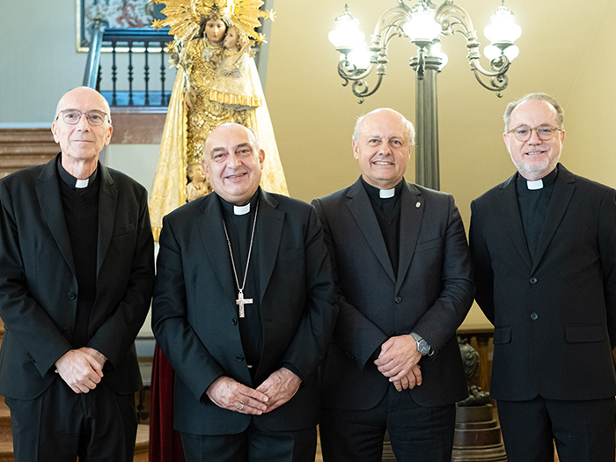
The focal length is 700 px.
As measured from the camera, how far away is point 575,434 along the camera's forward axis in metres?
2.48

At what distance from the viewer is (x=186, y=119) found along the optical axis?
3.82 m

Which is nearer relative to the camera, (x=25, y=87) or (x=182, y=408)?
(x=182, y=408)

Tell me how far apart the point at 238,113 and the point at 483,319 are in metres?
4.81

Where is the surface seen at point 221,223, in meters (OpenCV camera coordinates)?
(-0.31, -0.03, 2.51)

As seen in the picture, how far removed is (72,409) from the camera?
2.33 meters

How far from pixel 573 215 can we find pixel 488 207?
32 centimetres

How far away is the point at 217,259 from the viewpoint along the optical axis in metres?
2.46

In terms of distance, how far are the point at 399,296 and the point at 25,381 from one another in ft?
4.35

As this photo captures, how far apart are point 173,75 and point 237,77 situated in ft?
19.4

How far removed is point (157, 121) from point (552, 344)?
4836mm

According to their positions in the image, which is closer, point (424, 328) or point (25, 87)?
point (424, 328)

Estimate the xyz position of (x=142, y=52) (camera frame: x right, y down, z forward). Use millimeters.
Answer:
(-2239, -2411, 9492)

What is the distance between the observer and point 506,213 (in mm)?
2729

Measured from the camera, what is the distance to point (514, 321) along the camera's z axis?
8.61 ft

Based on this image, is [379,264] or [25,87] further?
[25,87]

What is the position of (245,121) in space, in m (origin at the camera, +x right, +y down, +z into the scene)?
(-0.34, -0.60, 3.87)

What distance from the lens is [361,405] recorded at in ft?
8.30

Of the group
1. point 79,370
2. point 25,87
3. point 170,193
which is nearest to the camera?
point 79,370

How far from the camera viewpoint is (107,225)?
8.16 ft

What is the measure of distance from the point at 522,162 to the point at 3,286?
6.31ft

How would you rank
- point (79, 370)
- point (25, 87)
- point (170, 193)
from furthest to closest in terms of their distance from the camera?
point (25, 87) > point (170, 193) > point (79, 370)

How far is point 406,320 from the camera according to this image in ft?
8.46
